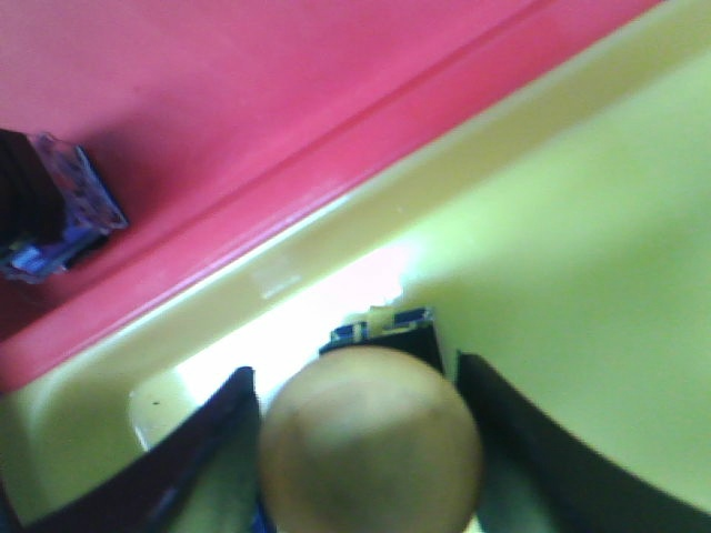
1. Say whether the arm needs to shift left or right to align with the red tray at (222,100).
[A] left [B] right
A
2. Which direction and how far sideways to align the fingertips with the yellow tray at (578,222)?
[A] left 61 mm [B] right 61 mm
B
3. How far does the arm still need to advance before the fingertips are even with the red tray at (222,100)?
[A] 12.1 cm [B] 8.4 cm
B
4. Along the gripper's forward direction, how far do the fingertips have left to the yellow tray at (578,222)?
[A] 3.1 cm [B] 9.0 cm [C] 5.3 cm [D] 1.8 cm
C
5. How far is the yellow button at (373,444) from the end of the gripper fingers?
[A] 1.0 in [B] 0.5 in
A
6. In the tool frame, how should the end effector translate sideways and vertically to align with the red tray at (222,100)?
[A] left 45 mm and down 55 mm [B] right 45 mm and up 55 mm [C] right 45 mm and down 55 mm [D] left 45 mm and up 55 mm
D
